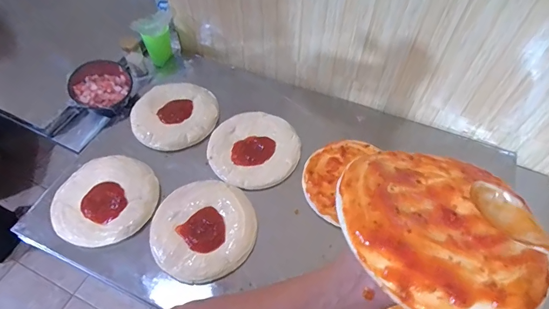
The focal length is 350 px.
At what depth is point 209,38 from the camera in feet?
3.214

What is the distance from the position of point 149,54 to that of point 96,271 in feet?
1.950

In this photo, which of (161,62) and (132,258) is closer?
(132,258)

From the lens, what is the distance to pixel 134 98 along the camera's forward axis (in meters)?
0.895

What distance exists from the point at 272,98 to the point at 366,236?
756 millimetres

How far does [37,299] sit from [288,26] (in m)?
1.450

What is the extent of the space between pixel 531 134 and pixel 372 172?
60.1cm

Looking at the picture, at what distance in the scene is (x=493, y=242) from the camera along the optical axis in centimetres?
31.2

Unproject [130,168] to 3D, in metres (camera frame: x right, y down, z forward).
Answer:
(-0.314, 0.031, 0.767)

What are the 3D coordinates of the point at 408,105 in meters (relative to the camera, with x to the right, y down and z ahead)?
(0.319, -0.116, 0.835)

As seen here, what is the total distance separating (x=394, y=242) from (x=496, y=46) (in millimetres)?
532

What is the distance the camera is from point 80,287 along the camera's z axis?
1425mm

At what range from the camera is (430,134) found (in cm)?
86.3

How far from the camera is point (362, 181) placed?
342 millimetres

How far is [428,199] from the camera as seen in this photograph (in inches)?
13.51

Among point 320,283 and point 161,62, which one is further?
point 161,62

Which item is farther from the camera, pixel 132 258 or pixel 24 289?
pixel 24 289

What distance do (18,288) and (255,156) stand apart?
1300 mm

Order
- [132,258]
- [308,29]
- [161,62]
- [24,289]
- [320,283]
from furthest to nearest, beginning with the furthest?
[24,289] → [161,62] → [308,29] → [132,258] → [320,283]

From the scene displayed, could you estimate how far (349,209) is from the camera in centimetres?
31.9

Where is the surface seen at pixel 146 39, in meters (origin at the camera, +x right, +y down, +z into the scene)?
(-0.345, -0.310, 0.945)

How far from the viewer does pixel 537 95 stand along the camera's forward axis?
2.223 feet

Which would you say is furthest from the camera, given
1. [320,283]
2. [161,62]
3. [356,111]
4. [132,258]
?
[161,62]
